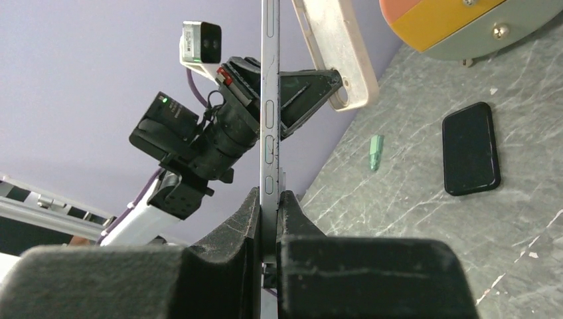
How broad is the dark phone at pixel 472,169?
1) 15.4 cm 2) 1.9 cm 3) 3.8 cm 4) 7.6 cm
Answer: 4) 7.6 cm
Report the depth value at the dark phone at pixel 472,169.
1) 25.5 cm 2) 42.2 cm 3) 9.3 cm 4) 15.4 cm
Answer: 2) 42.2 cm
